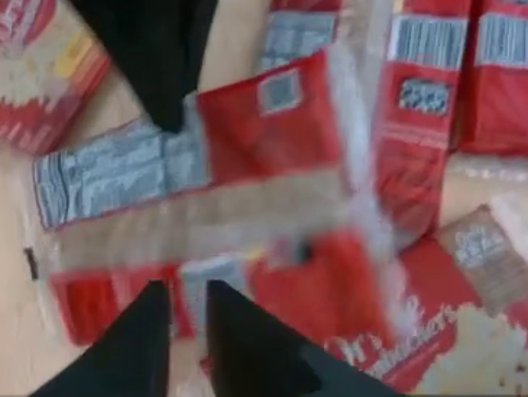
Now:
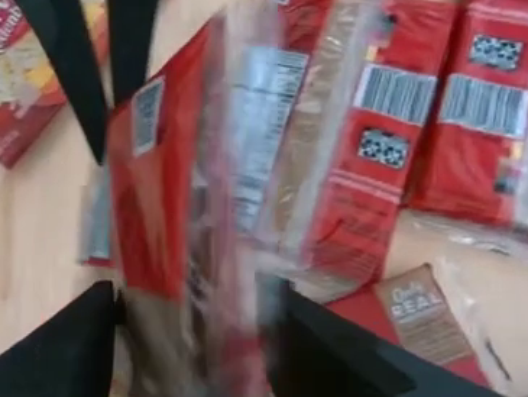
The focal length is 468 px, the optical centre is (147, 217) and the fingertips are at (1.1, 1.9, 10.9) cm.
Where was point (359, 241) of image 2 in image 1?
[412, 191]
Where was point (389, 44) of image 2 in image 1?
out of view
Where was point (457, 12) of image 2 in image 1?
out of view
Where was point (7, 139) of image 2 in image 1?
[40, 135]
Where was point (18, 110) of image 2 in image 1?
[47, 104]
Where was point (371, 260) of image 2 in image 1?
[426, 209]
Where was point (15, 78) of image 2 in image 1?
[39, 74]
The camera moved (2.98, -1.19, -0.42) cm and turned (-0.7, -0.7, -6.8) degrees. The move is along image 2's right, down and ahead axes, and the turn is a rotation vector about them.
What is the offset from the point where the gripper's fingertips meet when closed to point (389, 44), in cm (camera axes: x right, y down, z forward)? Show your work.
Match in image 1: out of view, so can't triangulate
Depth by eye ≈ 24.8 cm
Right of the camera ≈ 13.0 cm
Down from the camera ≈ -9.3 cm
From the fingertips = (right, down, depth) − fingertips = (13.0, -9.3, 24.8) − (1.1, 1.9, 10.9) = (11.9, -11.2, 13.9) cm
Between the fingers? no
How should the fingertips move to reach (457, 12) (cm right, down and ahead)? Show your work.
Match in image 1: out of view, so can't triangulate
Depth by eye ≈ 25.1 cm
Right of the camera ≈ 16.9 cm
Down from the camera ≈ -11.2 cm
From the fingertips = (right, down, depth) − fingertips = (16.9, -11.2, 25.1) − (1.1, 1.9, 10.9) = (15.8, -13.1, 14.2) cm
Between the fingers? no
